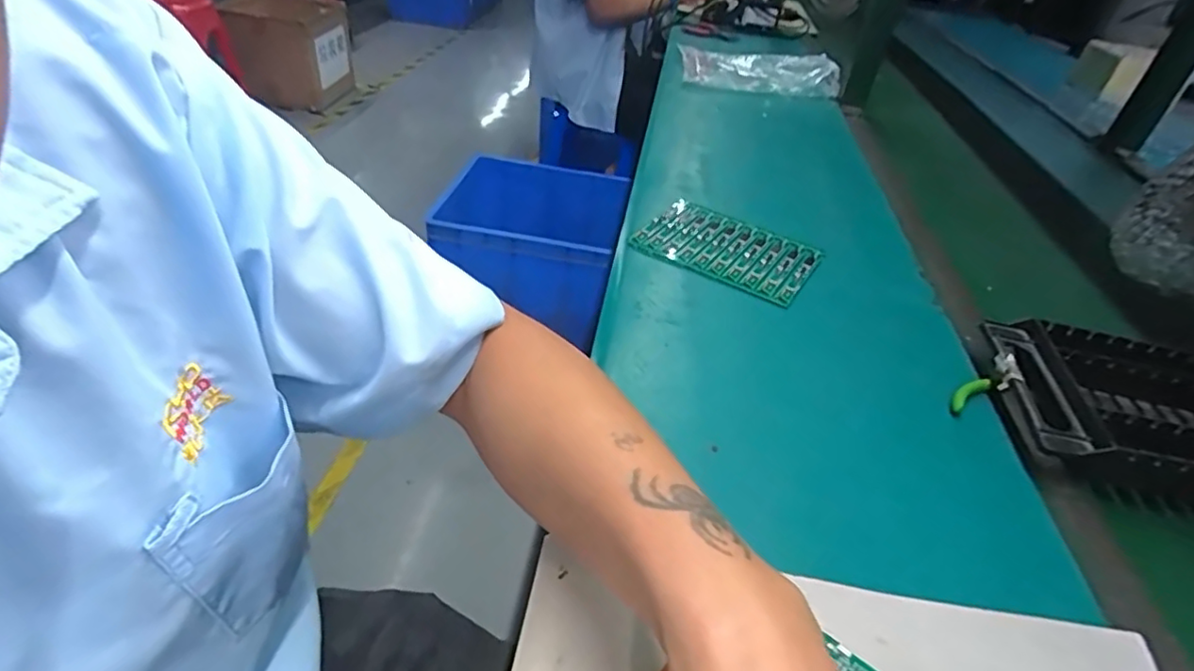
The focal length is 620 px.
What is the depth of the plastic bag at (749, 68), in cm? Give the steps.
Opposite edges: (682, 67), (840, 76)
Actual size ≈ 28.4 cm
Apparent size = √((840 - 682)² + (76 - 67)²) = 158 px
Distance = focal length × actual size / apparent size = 620 × 28.4 / 158 = 111.4 cm
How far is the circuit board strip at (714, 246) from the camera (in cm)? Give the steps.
Opposite edges: (651, 220), (806, 281)
Actual size ≈ 16.3 cm
Apparent size = √((806 - 651)² + (281 - 220)²) = 167 px
Distance = focal length × actual size / apparent size = 620 × 16.3 / 167 = 60.5 cm
